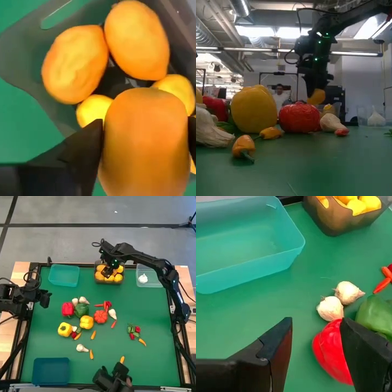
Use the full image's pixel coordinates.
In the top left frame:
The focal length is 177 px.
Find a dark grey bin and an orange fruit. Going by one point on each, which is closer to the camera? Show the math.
Dark grey bin: pixel (21, 49), depth: about 20.8 cm
Orange fruit: pixel (144, 139), depth: about 8.2 cm
Depths: 8.2 < 20.8
Closer to the camera: orange fruit
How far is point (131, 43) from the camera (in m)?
0.162
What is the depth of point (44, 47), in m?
0.209
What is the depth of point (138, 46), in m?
0.162
